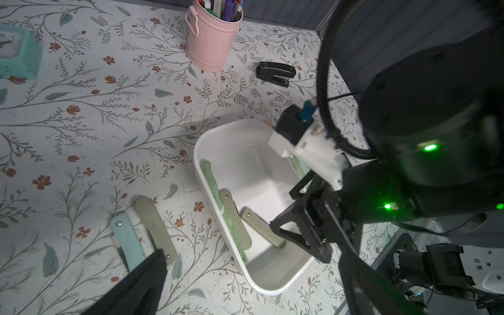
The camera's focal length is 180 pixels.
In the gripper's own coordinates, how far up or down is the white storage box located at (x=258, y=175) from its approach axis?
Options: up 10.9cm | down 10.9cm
down 10.9cm
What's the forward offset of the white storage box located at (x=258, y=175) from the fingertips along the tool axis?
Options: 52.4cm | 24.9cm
24.9cm
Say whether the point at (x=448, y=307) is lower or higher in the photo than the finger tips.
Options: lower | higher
lower
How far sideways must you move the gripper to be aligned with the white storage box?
Right 1.3cm.
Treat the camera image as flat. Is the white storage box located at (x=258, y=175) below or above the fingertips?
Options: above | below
above
